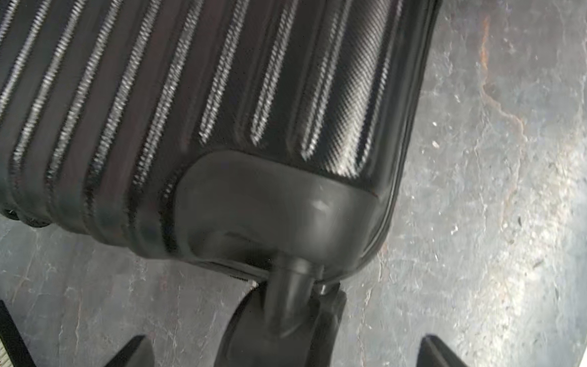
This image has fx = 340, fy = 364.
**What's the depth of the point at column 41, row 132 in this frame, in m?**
0.139

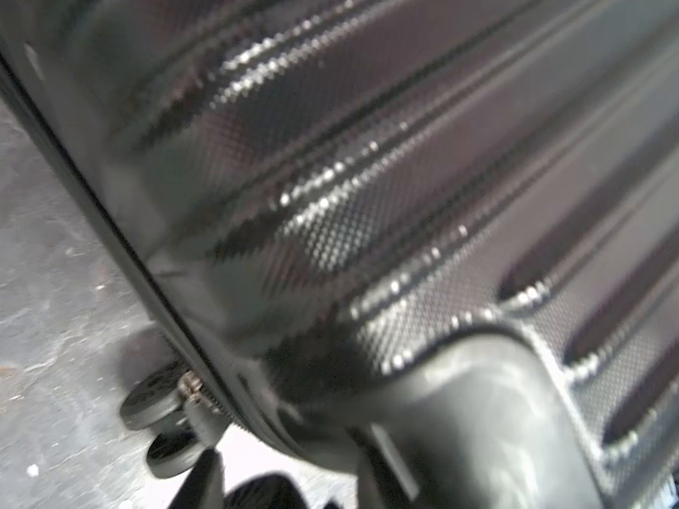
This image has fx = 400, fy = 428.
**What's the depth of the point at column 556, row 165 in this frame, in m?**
0.094

